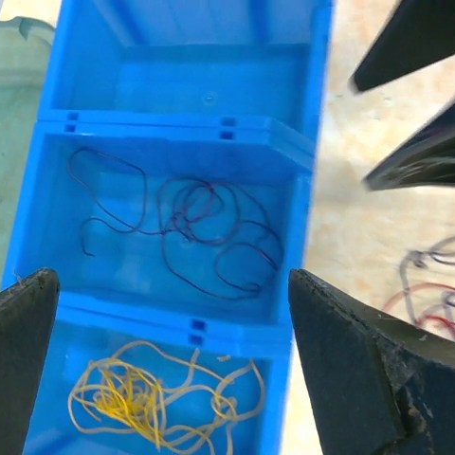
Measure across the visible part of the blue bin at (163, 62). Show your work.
Actual size ≈ 24.0 cm
Edge pixels: (53, 50), (325, 70)
Size in the image = √((325 - 53)² + (70 - 50)²) = 273 px
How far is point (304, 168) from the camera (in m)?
0.333
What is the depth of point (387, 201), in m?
0.372
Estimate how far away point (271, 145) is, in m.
0.301
